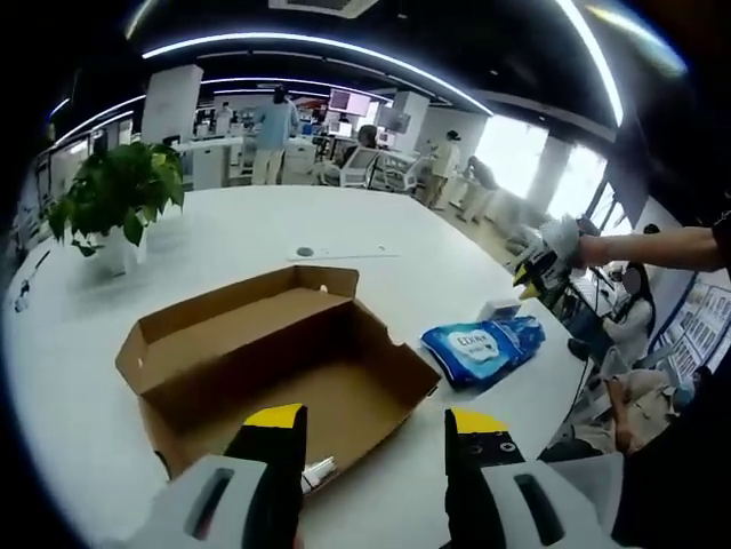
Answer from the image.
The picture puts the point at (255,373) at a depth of 25 cm.
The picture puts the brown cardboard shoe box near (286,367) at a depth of 29 cm.
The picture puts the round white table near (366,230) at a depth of 71 cm.
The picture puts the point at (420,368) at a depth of 27 cm.
